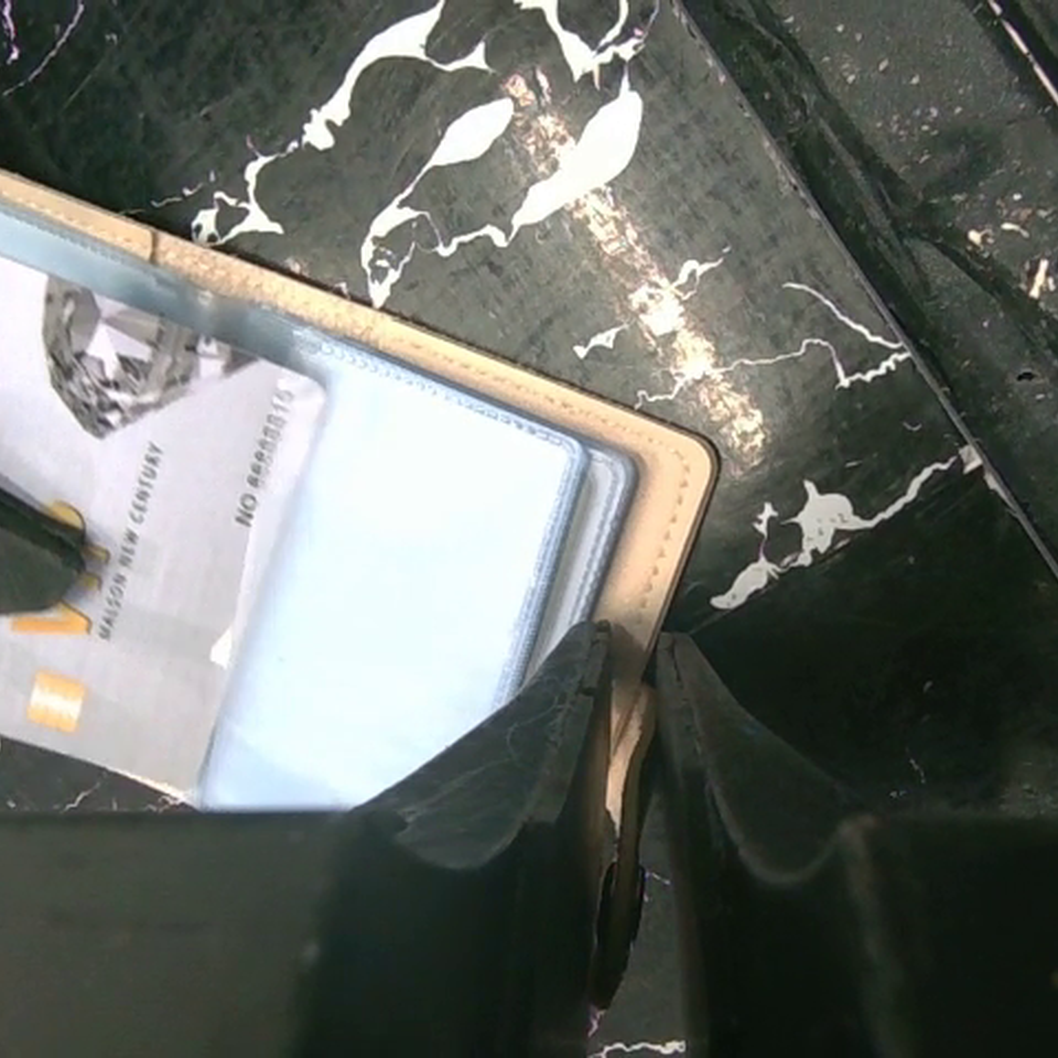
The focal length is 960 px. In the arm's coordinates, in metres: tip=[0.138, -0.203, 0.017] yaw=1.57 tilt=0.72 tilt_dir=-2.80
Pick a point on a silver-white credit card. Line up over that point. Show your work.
Silver-white credit card: pixel (135, 519)
Spot straight below the gripper: (634, 645)
Error right in the picture ≈ -0.082 m
Error up in the picture ≈ 0.019 m
Picture right, in the arm's axes = (cos(yaw), sin(yaw)) = (cos(1.57), sin(1.57)) = (0.001, 1.000)
Picture up, in the arm's axes = (-sin(yaw), cos(yaw)) = (-1.000, 0.001)
Move = error right × picture right + error up × picture up = -0.082 × (0.001, 1.000) + 0.019 × (-1.000, 0.001) = (-0.019, -0.082) m
Target = tip + move = (0.138, -0.203) + (-0.019, -0.082) = (0.119, -0.285) m
Distance to move = √((-0.019)² + (-0.082)²) = 0.084 m
Lined up already (within 0.02 m)? 0.084 ≥ 0.02, so no
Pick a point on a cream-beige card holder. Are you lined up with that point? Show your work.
Cream-beige card holder: pixel (664, 474)
Spot straight below the gripper: (634, 645)
Error right in the picture ≈ 0.005 m
Error up in the picture ≈ 0.028 m
Picture right, in the arm's axes = (cos(yaw), sin(yaw)) = (cos(1.57), sin(1.57)) = (0.001, 1.000)
Picture up, in the arm's axes = (-sin(yaw), cos(yaw)) = (-1.000, 0.001)
Move = error right × picture right + error up × picture up = 0.005 × (0.001, 1.000) + 0.028 × (-1.000, 0.001) = (-0.028, 0.005) m
Target = tip + move = (0.138, -0.203) + (-0.028, 0.005) = (0.110, -0.198) m
Distance to move = √((-0.028)² + 0.005²) = 0.028 m
Lined up (within 0.02 m)? 0.028 ≥ 0.02, so no
